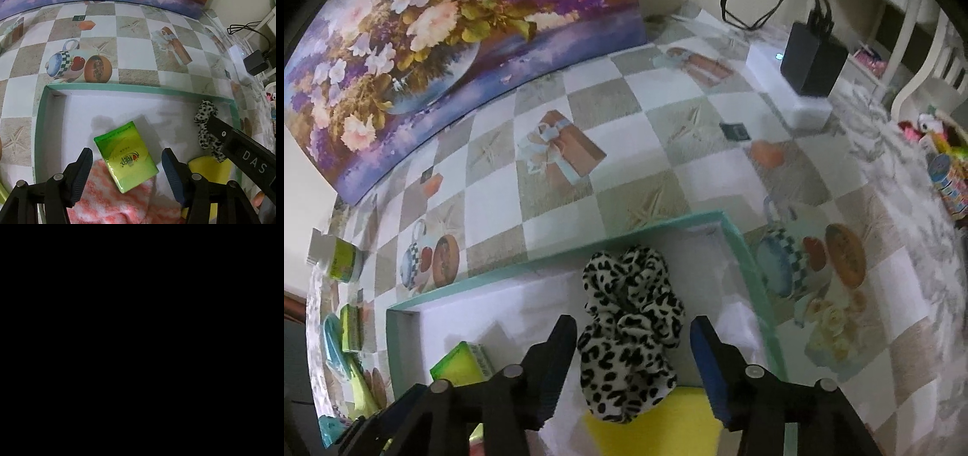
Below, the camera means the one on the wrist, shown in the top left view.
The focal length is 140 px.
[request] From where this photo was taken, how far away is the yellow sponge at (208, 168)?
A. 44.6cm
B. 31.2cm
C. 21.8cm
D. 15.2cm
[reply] D.
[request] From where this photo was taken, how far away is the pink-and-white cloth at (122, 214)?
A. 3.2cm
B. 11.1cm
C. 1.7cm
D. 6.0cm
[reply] B.
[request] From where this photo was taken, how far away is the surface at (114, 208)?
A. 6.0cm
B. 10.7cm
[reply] B.
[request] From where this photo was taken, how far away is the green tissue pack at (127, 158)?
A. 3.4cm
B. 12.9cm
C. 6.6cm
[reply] B.
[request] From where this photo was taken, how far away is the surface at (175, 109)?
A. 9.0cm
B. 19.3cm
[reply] B.
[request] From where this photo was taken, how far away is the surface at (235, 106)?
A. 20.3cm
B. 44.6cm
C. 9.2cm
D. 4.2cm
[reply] A.
